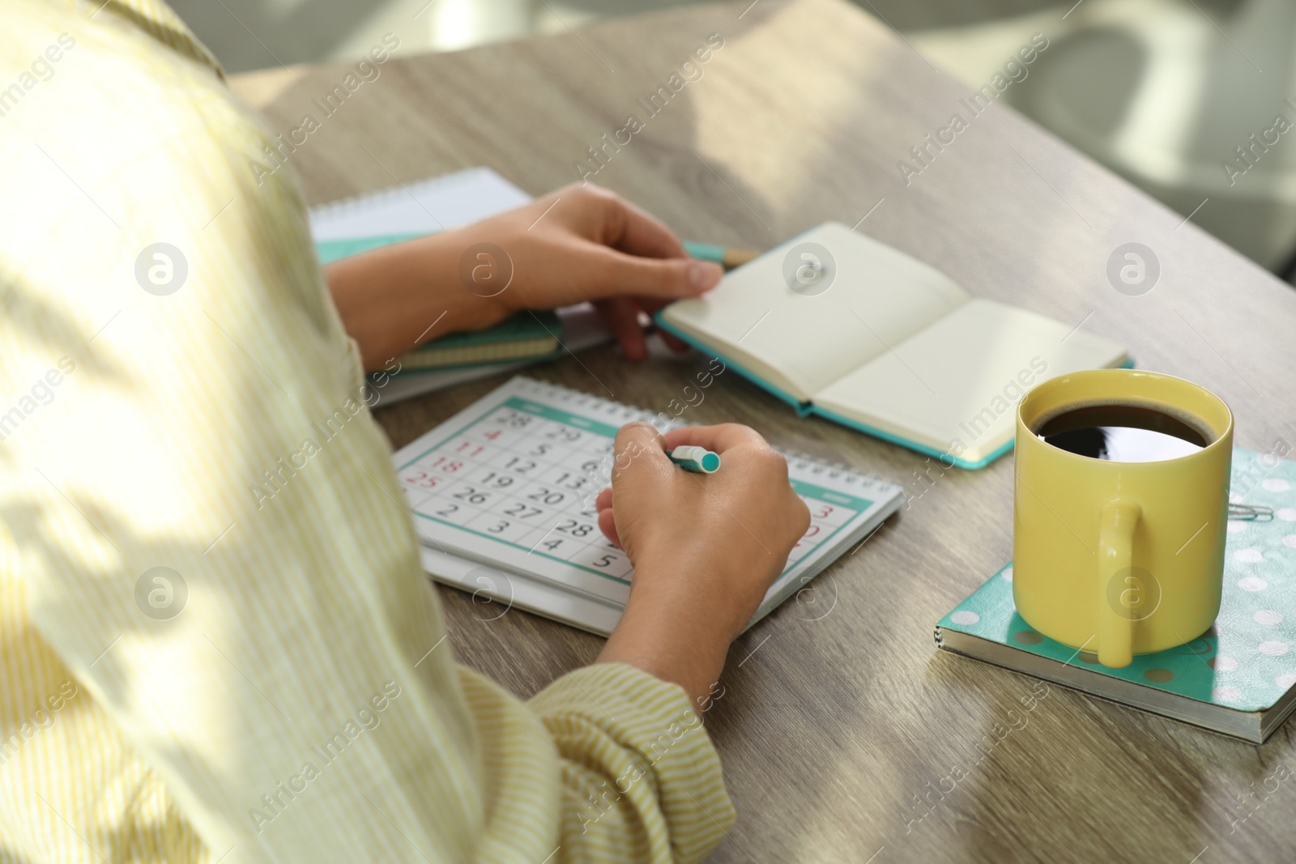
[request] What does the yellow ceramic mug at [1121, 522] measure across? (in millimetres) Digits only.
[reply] 71
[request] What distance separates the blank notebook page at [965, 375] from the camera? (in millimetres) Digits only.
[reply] 797
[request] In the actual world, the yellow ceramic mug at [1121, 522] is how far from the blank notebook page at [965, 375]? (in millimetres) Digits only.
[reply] 197
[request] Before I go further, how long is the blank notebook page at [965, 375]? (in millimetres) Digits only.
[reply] 130
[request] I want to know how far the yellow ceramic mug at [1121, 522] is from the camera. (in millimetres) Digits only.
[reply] 609
